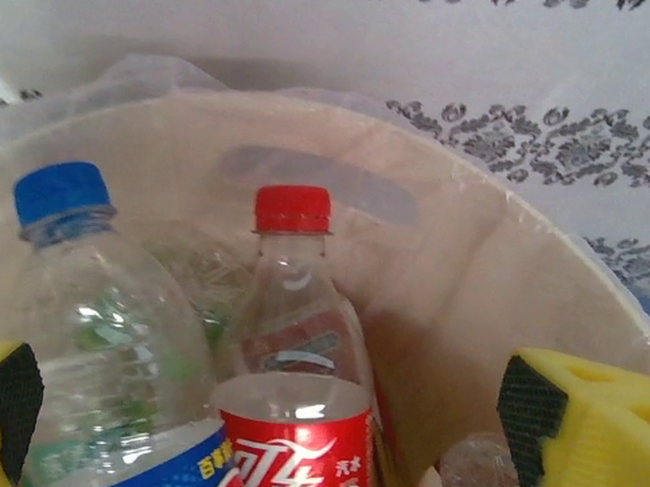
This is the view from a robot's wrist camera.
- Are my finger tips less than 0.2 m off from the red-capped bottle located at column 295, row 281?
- Yes
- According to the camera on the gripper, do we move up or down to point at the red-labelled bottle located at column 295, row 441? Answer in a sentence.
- In this camera frame, the fingers aim at the red-labelled bottle located at column 295, row 441 once they move down.
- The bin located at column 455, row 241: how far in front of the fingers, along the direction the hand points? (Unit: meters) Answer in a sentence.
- Along the gripper's pointing direction, the bin located at column 455, row 241 lies ahead of the fingertips by 0.108 m.
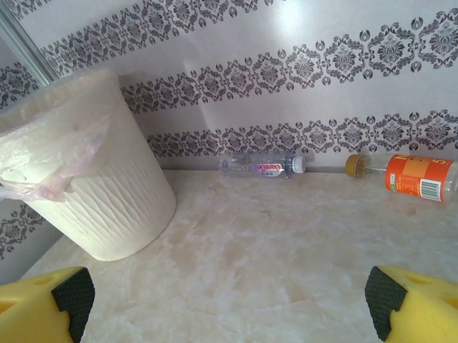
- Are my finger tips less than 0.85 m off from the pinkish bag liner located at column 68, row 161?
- Yes
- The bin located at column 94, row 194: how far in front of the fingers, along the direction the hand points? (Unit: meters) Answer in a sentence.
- Along the gripper's pointing direction, the bin located at column 94, row 194 lies ahead of the fingertips by 0.328 m.
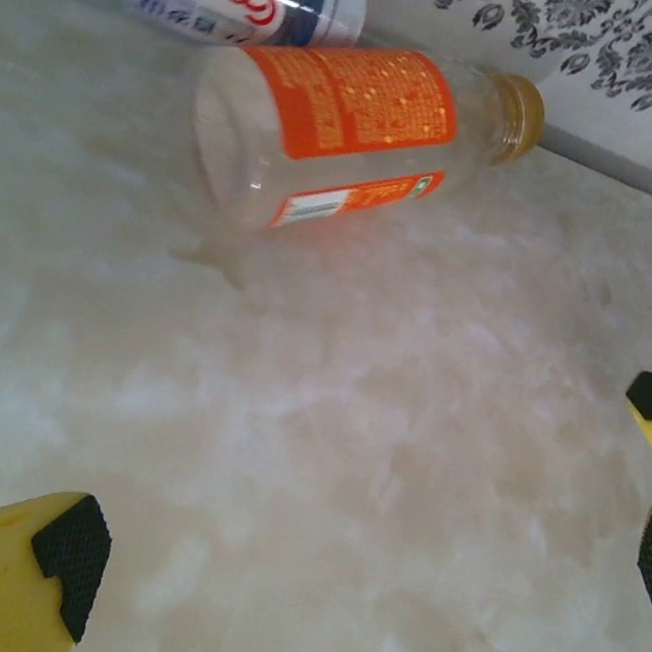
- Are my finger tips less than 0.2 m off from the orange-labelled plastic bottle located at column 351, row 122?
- Yes
